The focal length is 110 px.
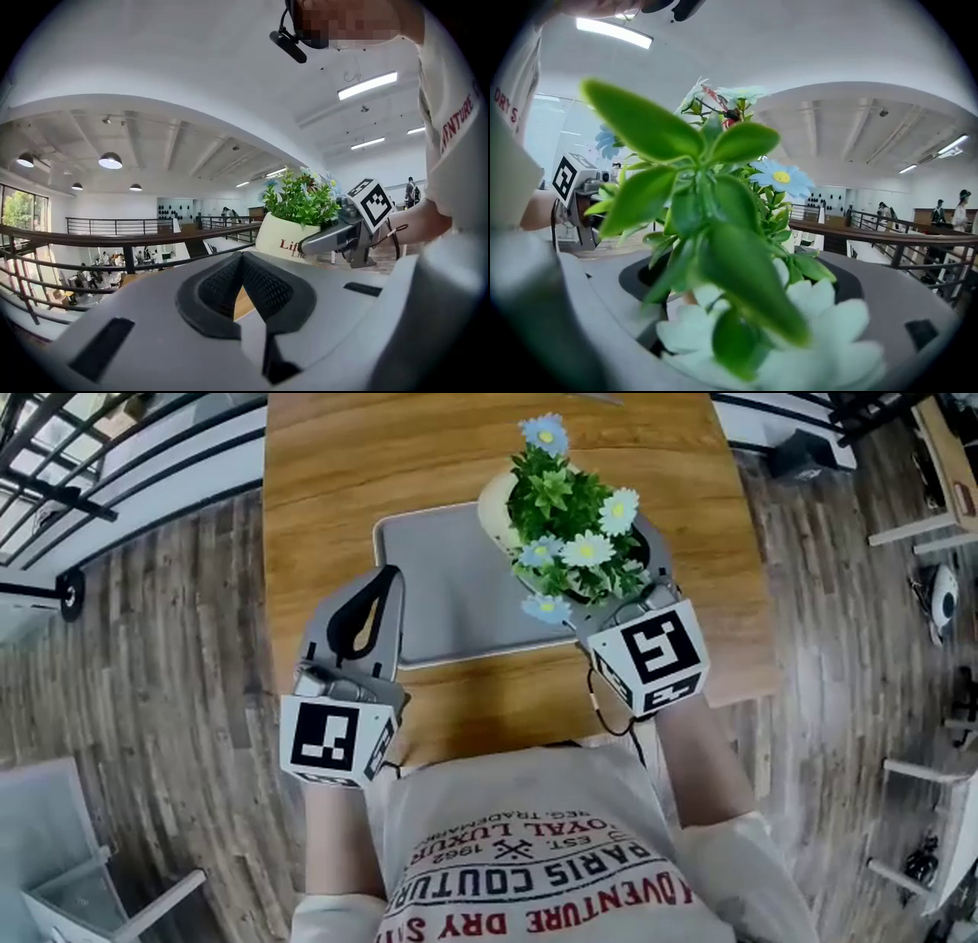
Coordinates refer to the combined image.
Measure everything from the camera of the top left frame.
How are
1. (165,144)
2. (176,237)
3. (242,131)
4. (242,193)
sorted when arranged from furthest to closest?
(242,193)
(165,144)
(242,131)
(176,237)

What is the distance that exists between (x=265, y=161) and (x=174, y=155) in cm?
395.0

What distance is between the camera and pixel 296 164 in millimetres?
2490

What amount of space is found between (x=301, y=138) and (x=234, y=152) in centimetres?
247.2

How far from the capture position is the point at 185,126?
286.0 cm

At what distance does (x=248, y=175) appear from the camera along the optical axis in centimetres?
617.8

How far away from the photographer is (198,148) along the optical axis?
13.149 ft

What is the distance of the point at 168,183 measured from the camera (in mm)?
5106

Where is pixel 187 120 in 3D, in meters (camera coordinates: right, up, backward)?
(-0.580, 0.814, -1.042)

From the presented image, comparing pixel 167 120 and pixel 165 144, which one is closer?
pixel 167 120

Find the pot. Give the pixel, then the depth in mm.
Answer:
(285, 235), 184 mm

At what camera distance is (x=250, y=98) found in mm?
1596

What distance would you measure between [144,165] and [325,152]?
811.0 cm

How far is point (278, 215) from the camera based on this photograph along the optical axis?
0.209 metres

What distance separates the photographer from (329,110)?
206.5cm

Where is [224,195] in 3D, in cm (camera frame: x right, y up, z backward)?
(-98.8, 5.0, -643.3)

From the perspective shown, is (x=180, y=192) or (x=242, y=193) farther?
(x=242, y=193)

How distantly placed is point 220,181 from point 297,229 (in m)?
6.475
